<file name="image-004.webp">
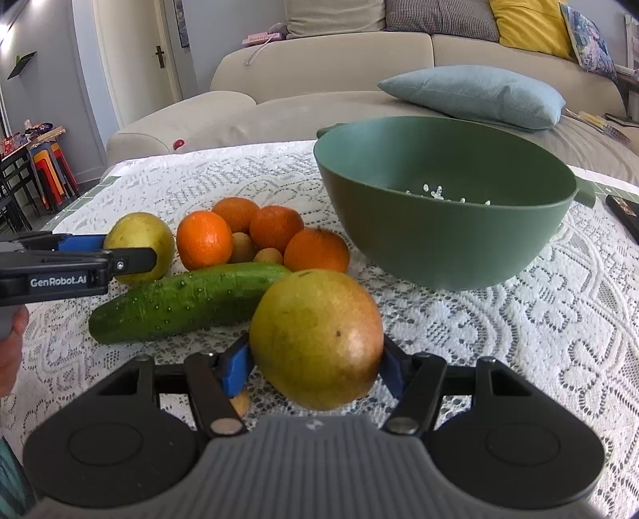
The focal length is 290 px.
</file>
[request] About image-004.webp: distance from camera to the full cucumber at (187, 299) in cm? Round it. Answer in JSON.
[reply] {"answer_cm": 17}
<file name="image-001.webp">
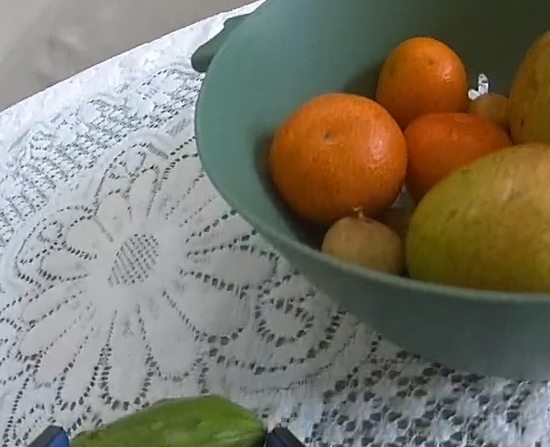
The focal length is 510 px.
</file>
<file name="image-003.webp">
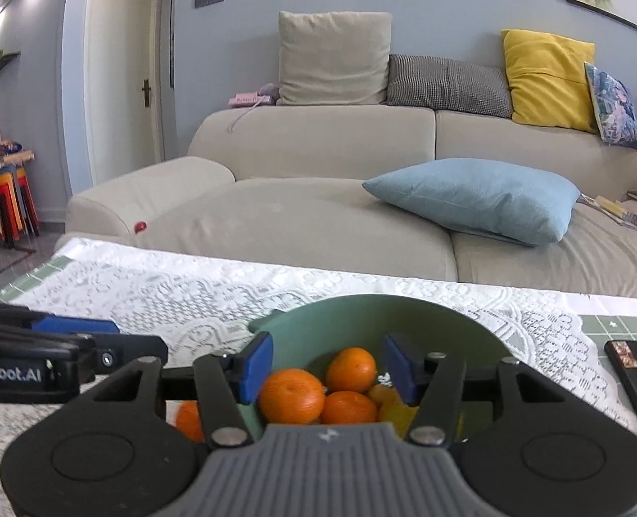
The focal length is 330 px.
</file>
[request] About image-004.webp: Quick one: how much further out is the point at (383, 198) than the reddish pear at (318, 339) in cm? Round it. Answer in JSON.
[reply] {"answer_cm": 3}
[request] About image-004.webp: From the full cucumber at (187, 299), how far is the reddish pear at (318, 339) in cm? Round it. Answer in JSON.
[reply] {"answer_cm": 10}
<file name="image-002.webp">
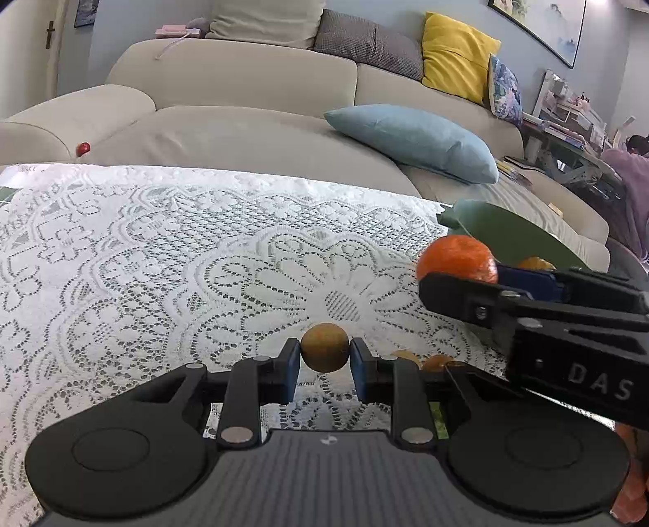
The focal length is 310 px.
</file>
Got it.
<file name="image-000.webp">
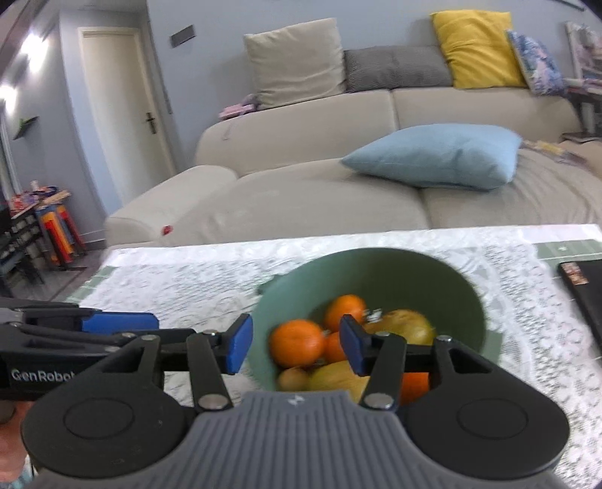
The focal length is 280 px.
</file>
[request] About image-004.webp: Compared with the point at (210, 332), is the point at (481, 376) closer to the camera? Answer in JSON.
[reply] {"answer": true}
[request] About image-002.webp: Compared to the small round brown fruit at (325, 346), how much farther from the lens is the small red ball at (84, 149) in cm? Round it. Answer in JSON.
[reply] {"answer_cm": 32}
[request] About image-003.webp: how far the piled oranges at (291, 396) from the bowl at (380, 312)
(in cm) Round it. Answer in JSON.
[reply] {"answer_cm": 11}
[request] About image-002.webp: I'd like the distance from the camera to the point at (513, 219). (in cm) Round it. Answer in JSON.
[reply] {"answer_cm": 32}
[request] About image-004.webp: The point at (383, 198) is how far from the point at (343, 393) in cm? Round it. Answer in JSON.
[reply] {"answer_cm": 9}
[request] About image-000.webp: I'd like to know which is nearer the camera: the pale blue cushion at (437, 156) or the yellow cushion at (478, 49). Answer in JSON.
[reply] {"answer": "pale blue cushion"}
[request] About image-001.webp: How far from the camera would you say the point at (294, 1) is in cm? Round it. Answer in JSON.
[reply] {"answer_cm": 21}
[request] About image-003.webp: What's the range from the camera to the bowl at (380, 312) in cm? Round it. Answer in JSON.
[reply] {"answer_cm": 29}
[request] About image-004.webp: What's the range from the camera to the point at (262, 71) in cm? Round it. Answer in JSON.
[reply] {"answer_cm": 108}
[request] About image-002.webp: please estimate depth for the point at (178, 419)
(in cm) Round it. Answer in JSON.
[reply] {"answer_cm": 6}
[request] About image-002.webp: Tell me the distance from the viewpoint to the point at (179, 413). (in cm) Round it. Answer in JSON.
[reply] {"answer_cm": 6}
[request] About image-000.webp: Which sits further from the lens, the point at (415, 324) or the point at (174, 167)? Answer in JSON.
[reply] {"answer": "point at (174, 167)"}
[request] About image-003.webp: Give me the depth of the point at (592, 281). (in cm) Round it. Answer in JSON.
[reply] {"answer_cm": 47}
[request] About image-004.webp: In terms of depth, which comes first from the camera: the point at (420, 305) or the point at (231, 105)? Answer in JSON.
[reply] {"answer": "point at (420, 305)"}
